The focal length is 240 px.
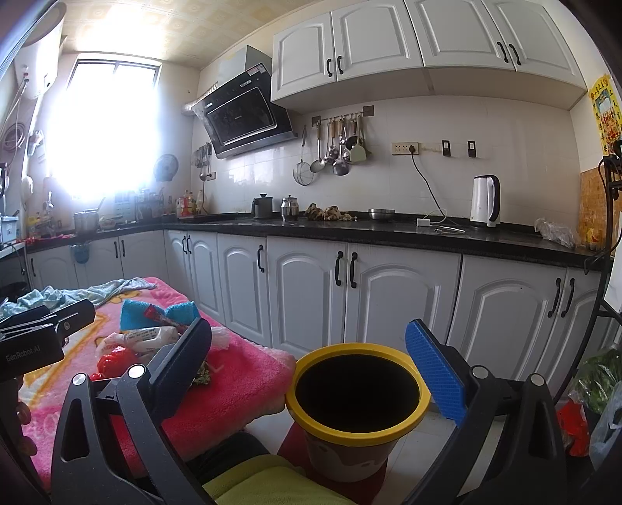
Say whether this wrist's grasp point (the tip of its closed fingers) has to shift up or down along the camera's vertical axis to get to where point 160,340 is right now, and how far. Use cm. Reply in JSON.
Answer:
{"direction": "down", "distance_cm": 8.8}

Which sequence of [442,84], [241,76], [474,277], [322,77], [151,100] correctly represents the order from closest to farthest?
[474,277] → [442,84] → [322,77] → [241,76] → [151,100]

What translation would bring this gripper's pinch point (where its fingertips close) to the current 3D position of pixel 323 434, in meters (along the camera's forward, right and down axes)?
(0.145, 0.019, 0.224)

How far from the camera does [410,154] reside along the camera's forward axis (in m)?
1.135

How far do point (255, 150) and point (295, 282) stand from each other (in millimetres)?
1288

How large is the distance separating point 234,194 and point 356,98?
130.7cm

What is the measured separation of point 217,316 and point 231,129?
56.78 inches

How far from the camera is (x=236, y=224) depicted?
1138mm

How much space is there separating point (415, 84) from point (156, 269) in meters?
2.222

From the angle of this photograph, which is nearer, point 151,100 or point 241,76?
point 241,76

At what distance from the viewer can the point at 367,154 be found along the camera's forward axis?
4.187ft

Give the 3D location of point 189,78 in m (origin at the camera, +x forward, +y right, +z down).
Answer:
(2.071, -1.481, -2.195)

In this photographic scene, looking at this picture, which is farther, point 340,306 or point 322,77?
point 322,77

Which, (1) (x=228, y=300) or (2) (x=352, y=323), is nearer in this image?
(2) (x=352, y=323)

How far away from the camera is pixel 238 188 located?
1942 millimetres

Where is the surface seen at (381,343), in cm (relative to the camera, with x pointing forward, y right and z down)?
(81.4, 27.0, 32.7)

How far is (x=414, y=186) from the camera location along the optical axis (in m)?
1.159

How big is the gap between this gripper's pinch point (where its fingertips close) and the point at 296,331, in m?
0.976

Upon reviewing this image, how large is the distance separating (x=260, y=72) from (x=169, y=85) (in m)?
1.708

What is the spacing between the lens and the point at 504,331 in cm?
54.3

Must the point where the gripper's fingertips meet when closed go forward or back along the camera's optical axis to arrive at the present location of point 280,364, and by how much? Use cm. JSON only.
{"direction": "forward", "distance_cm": 24.8}

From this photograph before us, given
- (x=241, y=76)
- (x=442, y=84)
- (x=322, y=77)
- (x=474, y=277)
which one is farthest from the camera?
(x=241, y=76)

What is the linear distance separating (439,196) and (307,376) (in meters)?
1.089

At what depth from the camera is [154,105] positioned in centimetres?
181.5

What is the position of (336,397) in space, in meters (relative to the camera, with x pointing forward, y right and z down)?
(0.506, 0.066, 0.349)

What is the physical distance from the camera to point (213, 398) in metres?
0.277

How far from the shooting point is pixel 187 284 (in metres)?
1.626
